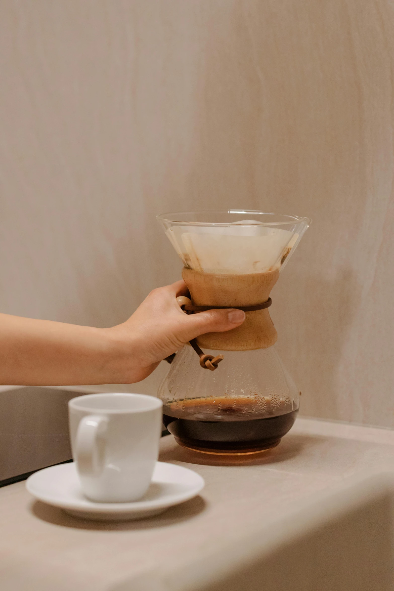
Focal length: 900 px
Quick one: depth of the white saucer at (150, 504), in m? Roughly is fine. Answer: About 0.69m from the camera.
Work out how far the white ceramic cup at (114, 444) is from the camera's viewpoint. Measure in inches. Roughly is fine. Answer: About 27in.
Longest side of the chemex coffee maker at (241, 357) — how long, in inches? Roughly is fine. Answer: Looks like 9in.
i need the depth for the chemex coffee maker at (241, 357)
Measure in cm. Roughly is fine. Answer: The depth is 86cm.
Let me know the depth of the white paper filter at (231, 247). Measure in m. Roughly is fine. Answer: Looks like 0.83m.
